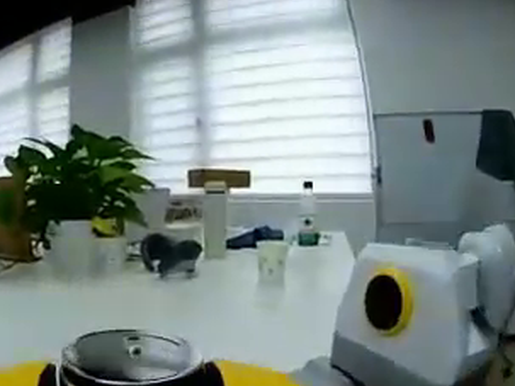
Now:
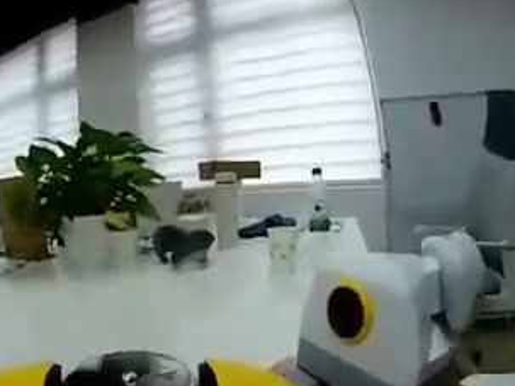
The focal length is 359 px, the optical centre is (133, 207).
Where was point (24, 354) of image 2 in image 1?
[10, 358]
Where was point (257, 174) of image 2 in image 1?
[246, 184]
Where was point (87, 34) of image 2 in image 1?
[82, 35]
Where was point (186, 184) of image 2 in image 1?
[174, 191]
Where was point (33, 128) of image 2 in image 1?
[23, 126]
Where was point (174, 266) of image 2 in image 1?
[161, 274]
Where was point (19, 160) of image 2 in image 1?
[8, 160]
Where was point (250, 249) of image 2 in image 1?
[238, 260]
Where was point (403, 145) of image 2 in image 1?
[395, 161]
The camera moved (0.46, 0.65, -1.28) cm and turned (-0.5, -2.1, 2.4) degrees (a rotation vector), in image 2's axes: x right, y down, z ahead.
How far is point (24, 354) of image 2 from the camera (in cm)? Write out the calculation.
Same point in image 1: (10, 358)
Lens distortion: too large to triangulate
Depth by eye ≈ 37.8 cm
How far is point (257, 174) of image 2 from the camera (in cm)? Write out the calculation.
Same point in image 1: (246, 184)
Lens distortion: too large to triangulate
Depth by eye ≈ 172.9 cm
